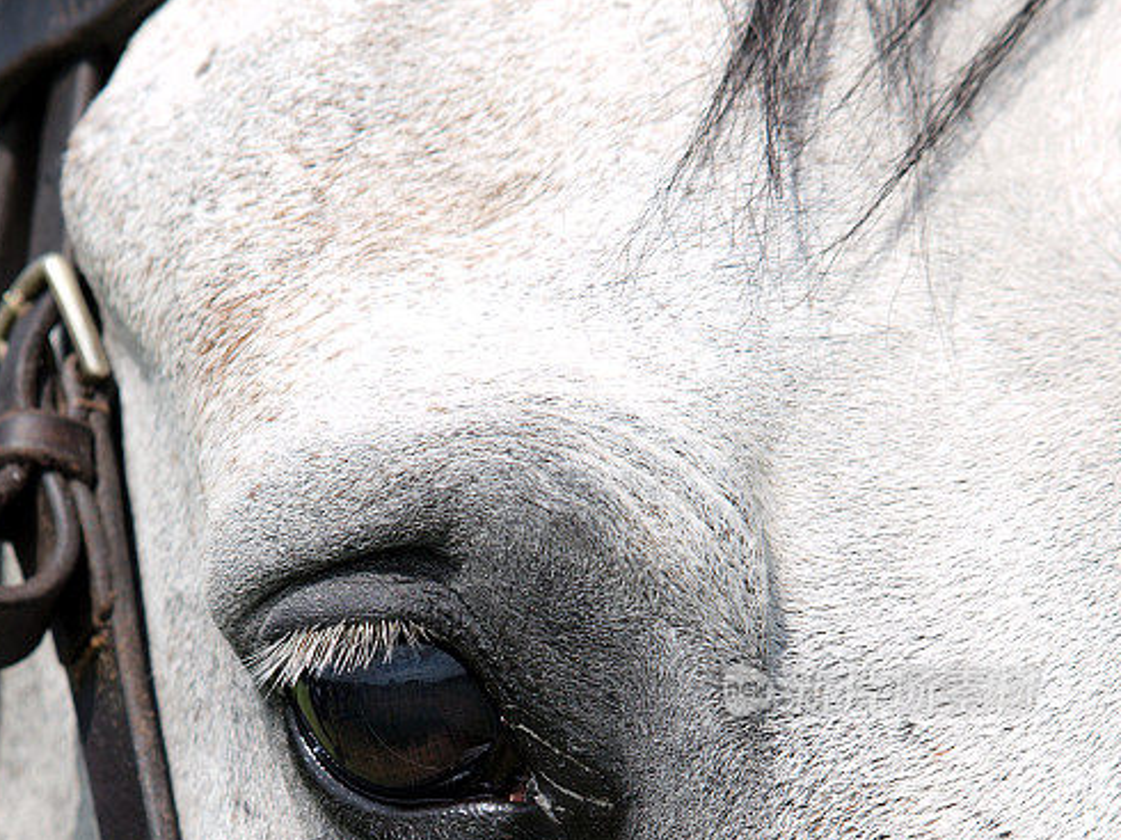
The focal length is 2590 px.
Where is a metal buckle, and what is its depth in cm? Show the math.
Position in the image: (65, 303)
Opposite edges: (14, 280), (108, 360)
Size in pixels = √((108 − 14)² + (360 − 280)²) = 123 px
Actual size ≈ 2.1 cm
Depth = focal length × actual size / size in pixels = 2590 × 2.1 / 123 = 44.2 cm
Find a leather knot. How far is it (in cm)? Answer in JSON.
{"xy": [17, 520], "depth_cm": 44.2}
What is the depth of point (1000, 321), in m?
0.370
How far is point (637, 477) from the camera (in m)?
0.356
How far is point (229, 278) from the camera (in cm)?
40.0
